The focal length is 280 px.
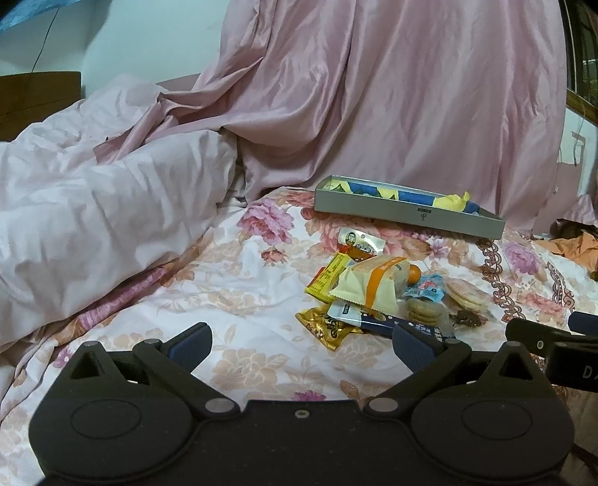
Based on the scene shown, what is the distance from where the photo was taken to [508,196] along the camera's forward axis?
0.687 metres

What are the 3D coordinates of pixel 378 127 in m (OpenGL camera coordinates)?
(0.215, 0.366, -0.706)

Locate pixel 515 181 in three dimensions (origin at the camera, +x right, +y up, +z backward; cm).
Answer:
(66.4, 23.4, -65.5)

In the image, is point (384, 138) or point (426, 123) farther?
point (384, 138)

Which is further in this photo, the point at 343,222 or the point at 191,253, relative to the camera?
the point at 343,222

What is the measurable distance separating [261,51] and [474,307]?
0.698 m

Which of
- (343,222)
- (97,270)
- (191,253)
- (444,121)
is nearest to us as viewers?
(97,270)

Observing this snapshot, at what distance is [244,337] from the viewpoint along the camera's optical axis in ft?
0.892

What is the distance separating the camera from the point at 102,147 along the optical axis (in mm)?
392

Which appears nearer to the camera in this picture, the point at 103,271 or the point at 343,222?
the point at 103,271

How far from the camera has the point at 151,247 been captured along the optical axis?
327 mm

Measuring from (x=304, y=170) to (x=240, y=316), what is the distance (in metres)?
0.475

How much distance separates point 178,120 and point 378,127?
0.531 m

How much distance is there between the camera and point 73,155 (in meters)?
0.365

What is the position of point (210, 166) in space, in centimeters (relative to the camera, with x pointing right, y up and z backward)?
(-16.4, 16.3, -46.4)

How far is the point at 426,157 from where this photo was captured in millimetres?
682

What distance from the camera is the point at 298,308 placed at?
0.338 meters

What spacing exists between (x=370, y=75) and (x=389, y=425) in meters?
0.843

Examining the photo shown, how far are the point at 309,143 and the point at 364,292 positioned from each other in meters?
0.459

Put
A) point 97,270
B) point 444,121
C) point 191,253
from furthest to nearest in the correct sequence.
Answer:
point 444,121 > point 191,253 > point 97,270

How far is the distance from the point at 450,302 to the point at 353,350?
0.175 meters

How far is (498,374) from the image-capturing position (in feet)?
0.204

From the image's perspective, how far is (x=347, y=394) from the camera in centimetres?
22.4
